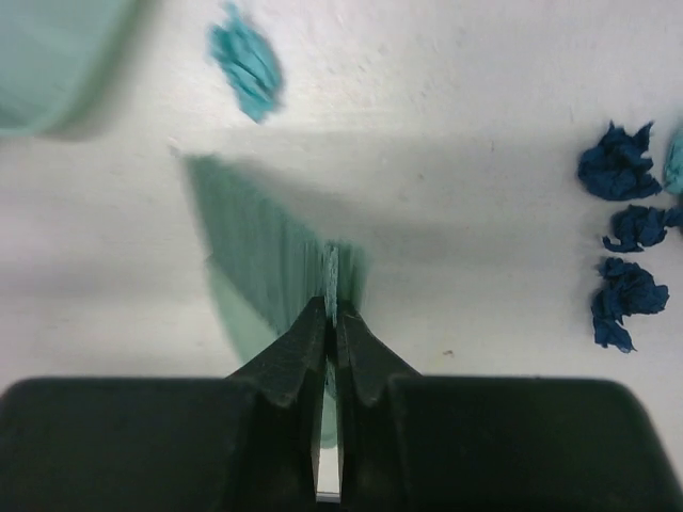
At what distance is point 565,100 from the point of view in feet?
0.651

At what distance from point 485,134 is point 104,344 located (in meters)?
0.255

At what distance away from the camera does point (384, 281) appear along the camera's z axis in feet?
0.762

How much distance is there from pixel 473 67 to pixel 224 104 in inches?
4.89

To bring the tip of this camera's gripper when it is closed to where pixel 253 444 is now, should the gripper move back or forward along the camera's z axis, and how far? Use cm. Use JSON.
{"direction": "back", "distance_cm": 10.5}

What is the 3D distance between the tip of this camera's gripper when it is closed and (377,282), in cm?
8.7

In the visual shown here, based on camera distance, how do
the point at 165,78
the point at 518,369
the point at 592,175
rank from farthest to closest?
1. the point at 518,369
2. the point at 165,78
3. the point at 592,175

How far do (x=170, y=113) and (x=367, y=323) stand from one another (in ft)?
0.512

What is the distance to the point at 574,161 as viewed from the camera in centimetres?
20.5

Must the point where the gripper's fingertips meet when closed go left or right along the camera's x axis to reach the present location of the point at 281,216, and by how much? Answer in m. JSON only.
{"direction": "left", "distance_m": 0.028}

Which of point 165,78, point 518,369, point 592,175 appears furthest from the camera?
point 518,369

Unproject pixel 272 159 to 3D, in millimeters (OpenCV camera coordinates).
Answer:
(-35, -50, 220)

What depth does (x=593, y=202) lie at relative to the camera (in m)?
0.210

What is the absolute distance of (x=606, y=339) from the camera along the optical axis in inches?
8.44

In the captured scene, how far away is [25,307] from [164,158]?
13.9 centimetres

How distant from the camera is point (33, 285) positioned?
0.256 metres

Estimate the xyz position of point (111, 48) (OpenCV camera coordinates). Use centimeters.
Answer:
(-11.7, -10.6, 21.3)

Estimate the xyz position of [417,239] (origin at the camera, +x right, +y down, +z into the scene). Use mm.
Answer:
(42, -8, 224)

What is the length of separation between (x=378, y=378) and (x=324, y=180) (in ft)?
0.509

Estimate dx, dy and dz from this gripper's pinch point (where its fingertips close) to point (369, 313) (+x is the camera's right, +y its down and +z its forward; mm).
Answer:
(20, 14, 89)

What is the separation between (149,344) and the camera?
0.259 m

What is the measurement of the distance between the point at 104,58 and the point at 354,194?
14.7cm

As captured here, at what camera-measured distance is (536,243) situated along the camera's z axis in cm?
21.8

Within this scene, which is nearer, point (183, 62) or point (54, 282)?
point (183, 62)

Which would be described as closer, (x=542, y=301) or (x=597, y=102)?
(x=597, y=102)

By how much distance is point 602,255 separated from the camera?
216 mm

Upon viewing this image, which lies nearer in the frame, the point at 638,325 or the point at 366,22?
the point at 366,22
